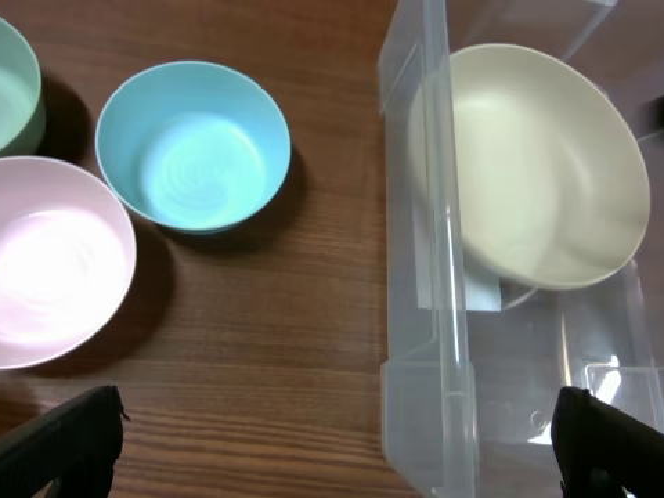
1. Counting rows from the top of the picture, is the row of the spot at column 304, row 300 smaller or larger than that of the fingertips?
Smaller.
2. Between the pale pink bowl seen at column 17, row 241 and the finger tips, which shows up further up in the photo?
The pale pink bowl seen at column 17, row 241.
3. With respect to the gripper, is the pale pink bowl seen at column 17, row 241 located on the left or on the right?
Left.
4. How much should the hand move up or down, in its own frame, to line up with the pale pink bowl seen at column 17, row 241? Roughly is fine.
5cm down.
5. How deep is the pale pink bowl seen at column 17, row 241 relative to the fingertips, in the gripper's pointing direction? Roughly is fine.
18cm.
